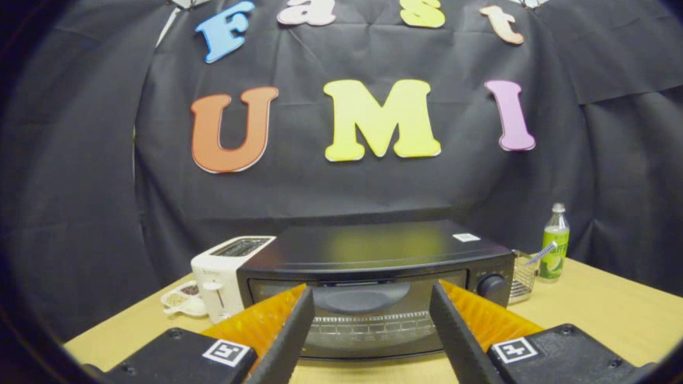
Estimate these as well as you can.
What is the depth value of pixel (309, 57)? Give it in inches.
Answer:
30.5 in
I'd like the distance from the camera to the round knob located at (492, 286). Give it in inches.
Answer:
8.8 in
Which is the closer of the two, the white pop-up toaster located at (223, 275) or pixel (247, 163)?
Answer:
the white pop-up toaster located at (223, 275)
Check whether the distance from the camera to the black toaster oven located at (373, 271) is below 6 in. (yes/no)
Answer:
no
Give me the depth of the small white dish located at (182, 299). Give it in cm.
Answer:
41.1 cm
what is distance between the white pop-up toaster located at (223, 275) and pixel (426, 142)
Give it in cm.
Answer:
66.4 cm
